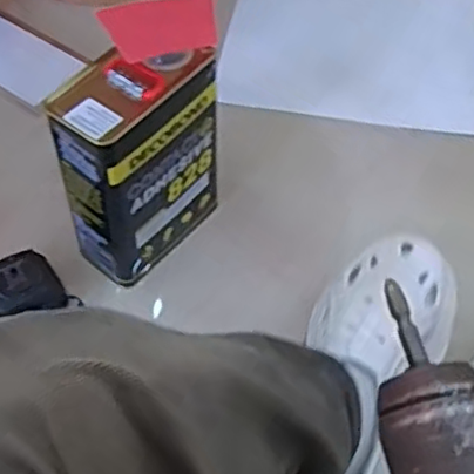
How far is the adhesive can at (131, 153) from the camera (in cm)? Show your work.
Edge pixels: (115, 50), (115, 284)
Physical size ≈ 24.9 cm
Size in the image = 284 − 50 = 234 px
Focal length ≈ 740 px
Distance from the camera = focal length × physical size / size in the image = 740 × 24.9 / 234 = 78.7 cm
